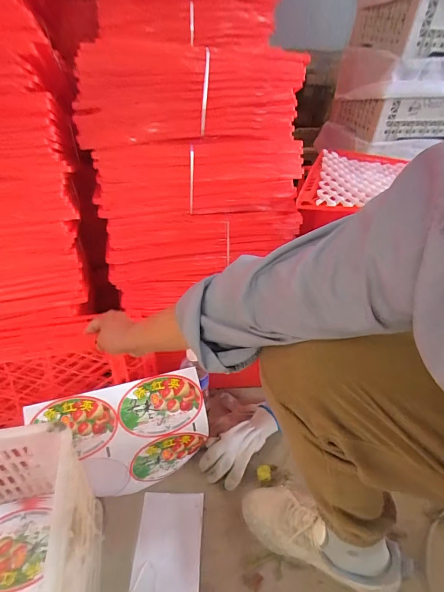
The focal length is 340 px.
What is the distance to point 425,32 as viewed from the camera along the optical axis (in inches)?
39.85

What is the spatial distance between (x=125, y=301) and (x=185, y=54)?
1.610ft

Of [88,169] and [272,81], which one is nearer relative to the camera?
[272,81]

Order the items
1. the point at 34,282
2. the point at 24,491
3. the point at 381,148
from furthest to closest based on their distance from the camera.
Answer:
the point at 381,148 → the point at 34,282 → the point at 24,491

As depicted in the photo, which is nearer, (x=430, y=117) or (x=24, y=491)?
(x=24, y=491)

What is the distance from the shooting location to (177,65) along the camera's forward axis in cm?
59.6

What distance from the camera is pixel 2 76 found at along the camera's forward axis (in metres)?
0.547

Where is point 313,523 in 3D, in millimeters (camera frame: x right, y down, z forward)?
(152, 375, 563)

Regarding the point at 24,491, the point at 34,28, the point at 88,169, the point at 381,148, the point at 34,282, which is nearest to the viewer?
the point at 34,28

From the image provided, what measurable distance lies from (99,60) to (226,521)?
0.882 meters

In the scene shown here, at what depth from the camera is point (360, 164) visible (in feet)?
3.125

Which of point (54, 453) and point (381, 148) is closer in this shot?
point (54, 453)

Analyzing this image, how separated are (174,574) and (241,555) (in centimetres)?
12.5

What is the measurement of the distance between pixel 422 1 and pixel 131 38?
89.6 centimetres

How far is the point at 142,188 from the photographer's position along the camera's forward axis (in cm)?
69.3

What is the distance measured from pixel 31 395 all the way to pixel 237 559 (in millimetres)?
506

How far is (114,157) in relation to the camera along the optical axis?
0.658 m

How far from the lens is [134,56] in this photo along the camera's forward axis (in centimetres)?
60.5

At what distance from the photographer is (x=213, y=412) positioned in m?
0.864

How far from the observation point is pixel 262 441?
749mm

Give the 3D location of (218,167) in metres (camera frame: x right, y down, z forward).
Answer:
(-0.008, -0.265, 0.701)

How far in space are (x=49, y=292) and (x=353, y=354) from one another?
2.048ft

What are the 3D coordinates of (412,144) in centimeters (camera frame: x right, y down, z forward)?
(66.7, -53.2, 119.5)
